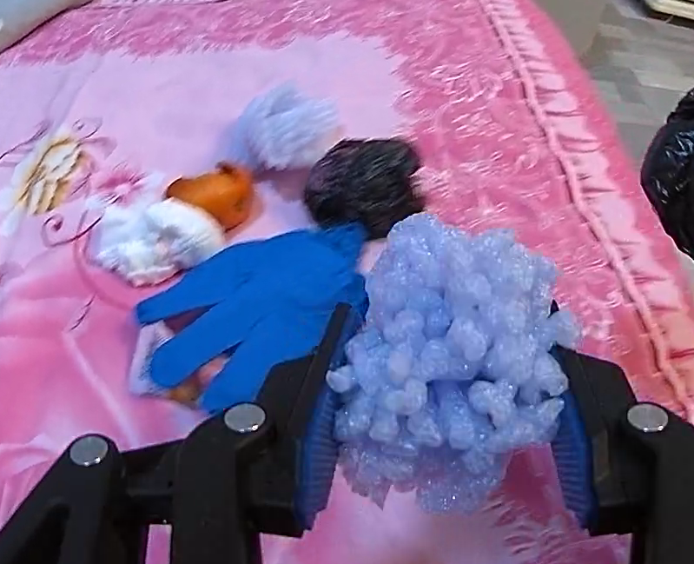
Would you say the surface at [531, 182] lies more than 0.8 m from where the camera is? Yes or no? No.
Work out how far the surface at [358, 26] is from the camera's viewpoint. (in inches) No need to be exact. Roughly 20 in.
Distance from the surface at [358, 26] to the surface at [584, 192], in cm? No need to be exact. Roughly 29 cm.
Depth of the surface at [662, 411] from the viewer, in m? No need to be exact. Roughly 0.08 m.
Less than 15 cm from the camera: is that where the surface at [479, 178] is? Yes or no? No.
